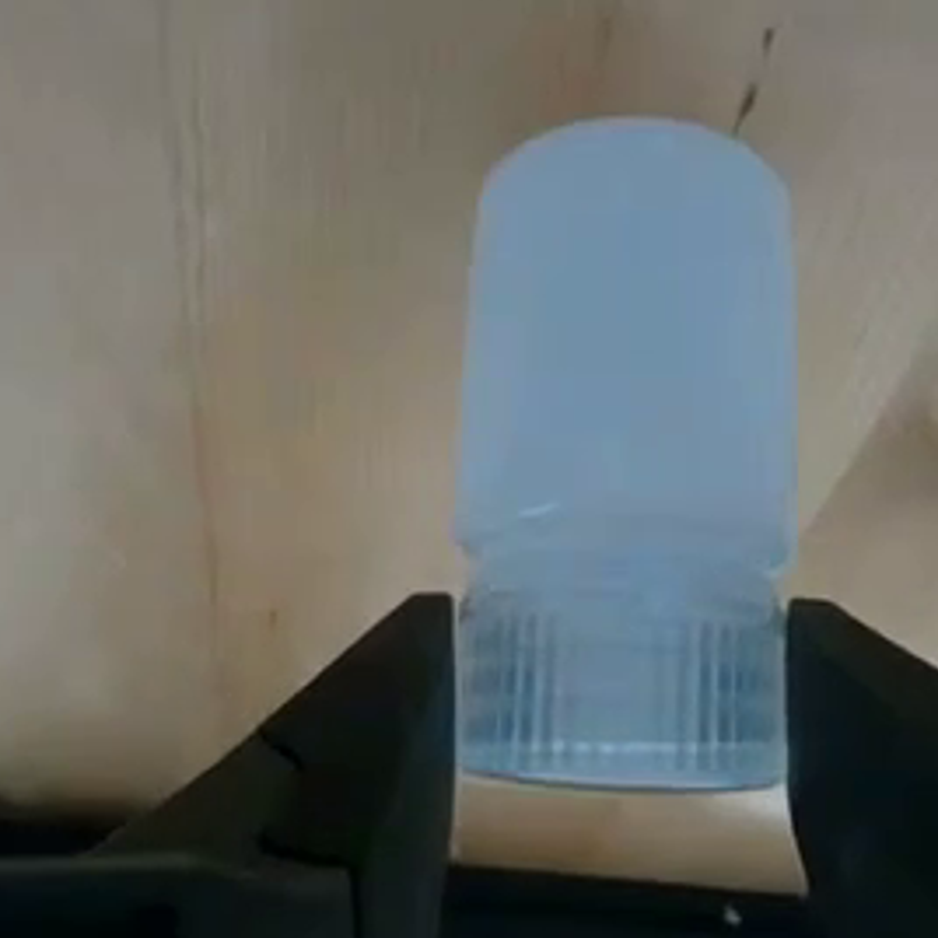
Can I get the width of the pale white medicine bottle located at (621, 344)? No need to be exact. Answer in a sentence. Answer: A gripper closing on the pale white medicine bottle located at (621, 344) needs an opening of about 3 cm.
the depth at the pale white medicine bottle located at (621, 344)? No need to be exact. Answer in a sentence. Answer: Measured from the camera, the pale white medicine bottle located at (621, 344) is 10 cm away.
